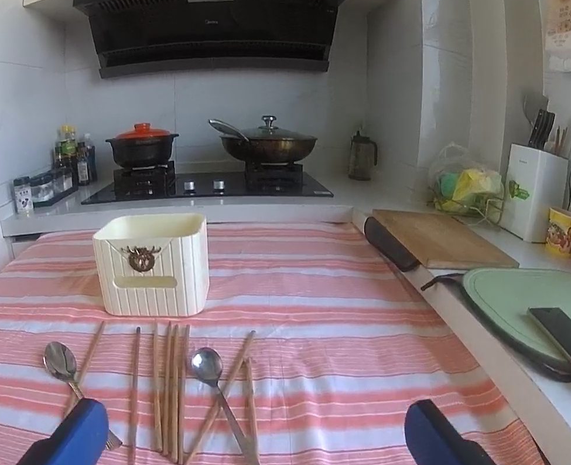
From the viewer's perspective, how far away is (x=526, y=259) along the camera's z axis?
2.270 ft

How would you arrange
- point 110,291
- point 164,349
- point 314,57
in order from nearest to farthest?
point 164,349, point 110,291, point 314,57

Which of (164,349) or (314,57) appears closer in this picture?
(164,349)

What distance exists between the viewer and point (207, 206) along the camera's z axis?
0.93 meters

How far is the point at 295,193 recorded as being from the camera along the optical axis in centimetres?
108.6

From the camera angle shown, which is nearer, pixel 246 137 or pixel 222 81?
pixel 246 137

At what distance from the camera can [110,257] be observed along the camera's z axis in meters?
0.47

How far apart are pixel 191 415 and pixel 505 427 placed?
35.6 centimetres

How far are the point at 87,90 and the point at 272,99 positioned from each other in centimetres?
78.4

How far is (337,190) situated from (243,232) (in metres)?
0.42

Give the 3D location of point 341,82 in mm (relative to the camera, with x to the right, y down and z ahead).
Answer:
(245, -642, 1434)

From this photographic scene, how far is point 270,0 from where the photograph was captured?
109.4 cm

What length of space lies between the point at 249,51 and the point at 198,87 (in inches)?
10.18

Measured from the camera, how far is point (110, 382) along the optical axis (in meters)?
0.36

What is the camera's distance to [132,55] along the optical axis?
3.878 ft

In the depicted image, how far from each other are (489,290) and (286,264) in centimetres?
38.1

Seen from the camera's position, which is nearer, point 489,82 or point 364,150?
point 489,82

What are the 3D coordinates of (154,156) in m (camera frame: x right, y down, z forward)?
(-0.427, -0.265, 1.128)

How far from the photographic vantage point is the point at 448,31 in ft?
3.08

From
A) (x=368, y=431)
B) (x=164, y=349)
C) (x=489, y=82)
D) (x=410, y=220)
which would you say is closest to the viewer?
(x=368, y=431)

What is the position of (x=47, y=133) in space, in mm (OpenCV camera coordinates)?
(-898, -424, 1139)

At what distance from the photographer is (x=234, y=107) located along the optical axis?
4.642ft

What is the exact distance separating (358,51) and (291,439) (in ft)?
4.95
